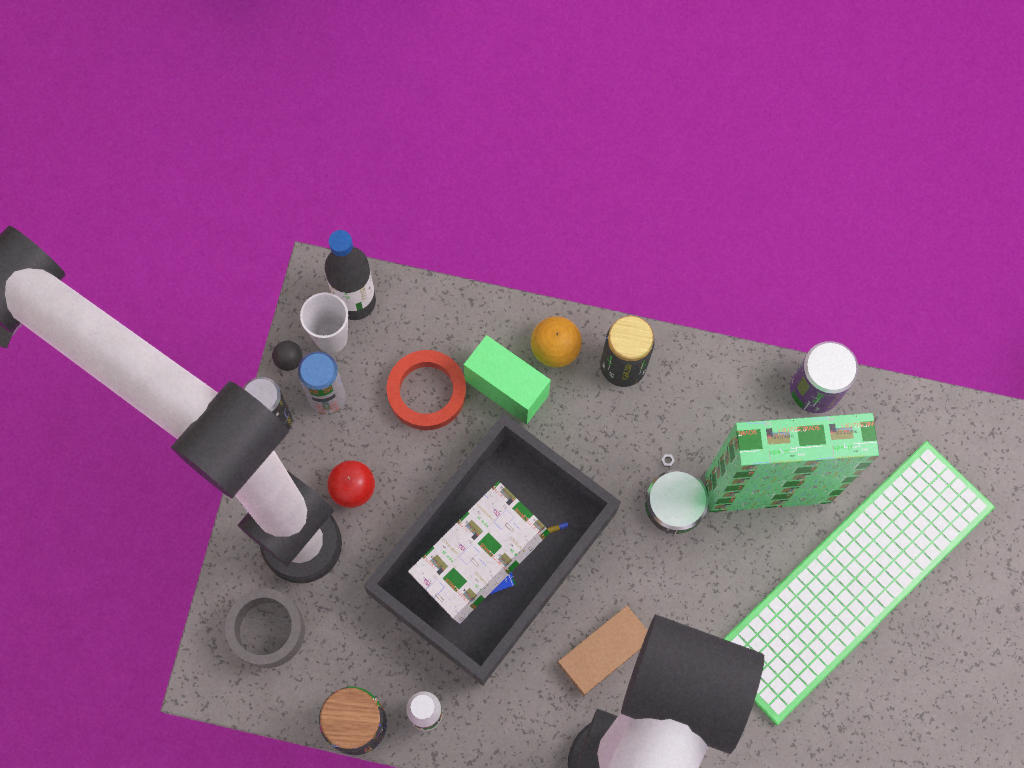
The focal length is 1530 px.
Q: Distance of the keyboard located at (858, 577) from the lens (meters)?
A: 2.08
Q: Between the jar located at (627, 351) and the box located at (604, 650), how far is it (meters)?
A: 0.40
Q: how far is the keyboard located at (858, 577) from the cup located at (326, 321) in real life
Use meters.
A: 0.82
Q: Depth of point (572, 501) from the viewer (meters)?
A: 2.12
